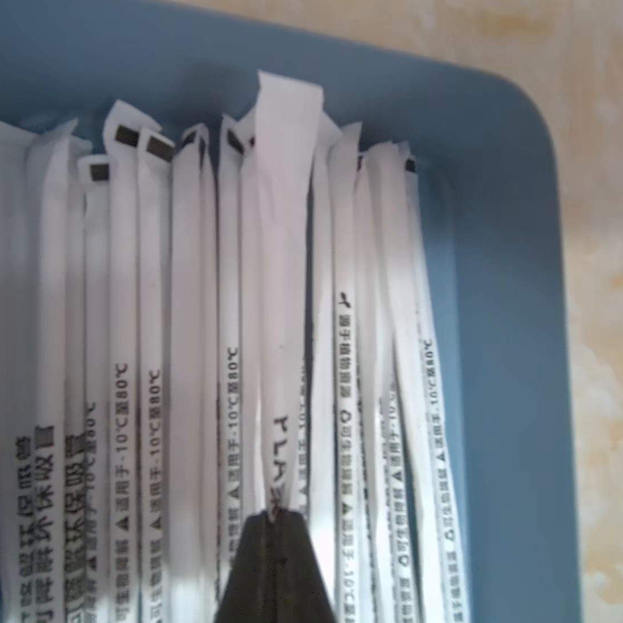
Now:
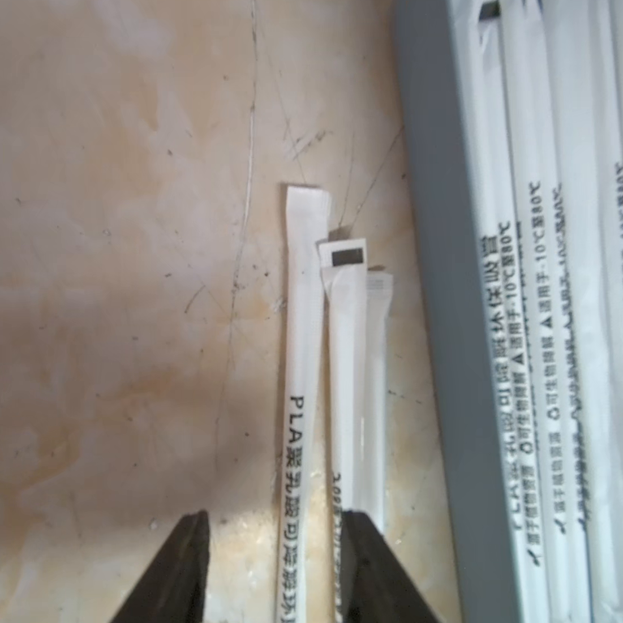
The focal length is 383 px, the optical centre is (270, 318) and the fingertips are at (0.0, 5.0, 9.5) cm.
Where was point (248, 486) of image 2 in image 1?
out of view
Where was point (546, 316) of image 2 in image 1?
[122, 515]
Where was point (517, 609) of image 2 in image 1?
out of view
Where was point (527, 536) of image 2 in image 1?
out of view
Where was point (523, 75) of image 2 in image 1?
[122, 245]
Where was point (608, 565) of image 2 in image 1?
out of view
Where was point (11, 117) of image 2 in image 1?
out of view
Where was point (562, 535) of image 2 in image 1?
out of view
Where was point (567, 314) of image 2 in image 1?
[158, 511]
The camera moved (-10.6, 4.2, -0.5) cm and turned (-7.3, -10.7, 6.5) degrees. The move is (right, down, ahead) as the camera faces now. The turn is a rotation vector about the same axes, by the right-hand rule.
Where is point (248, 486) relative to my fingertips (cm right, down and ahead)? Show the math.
Match in image 1: out of view, so can't triangulate
Depth by eye ≈ 12.7 cm
Right of the camera ≈ -0.7 cm
Down from the camera ≈ 5.2 cm
From the fingertips = (right, down, depth) - fingertips = (-0.7, 5.2, 12.7) - (0.0, 5.0, 9.5) = (-0.7, 0.2, 3.2) cm
Would the fingertips close on that exact spot? no
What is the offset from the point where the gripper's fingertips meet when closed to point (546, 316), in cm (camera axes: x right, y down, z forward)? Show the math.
Match in image 1: (122, 515)
Lens distortion: small
With the camera's turn undone = (122, 515) rotated by (7.3, 10.7, -6.5) degrees = (223, 459)
Disparity in x = 223 - 546 = -323 px
Pixels from centre = 223 - 270 = -47 px
Depth = (focal length * move right - pixels from centre * move ahead) / disparity = (383 * (-10.6) - (-47) * (-0.5)) / (-323) = (-4059.8 - 23.5) / (-323) = -4083.3 / (-323) = 12.6 cm
Right of the camera = (x - centre x) * depth / focal length = (546 - 270) * 12.6 / 383 = 9.1 cm
Down from the camera = (y - centre y) * depth / focal length = (316 - 318) * 12.6 / 383 = -0.1 cm
From the fingertips = (right, down, depth) - fingertips = (9.1, -0.1, 12.6) - (0.0, 5.0, 9.5) = (9.1, -5.1, 3.1) cm
Would the fingertips close on that exact spot? no
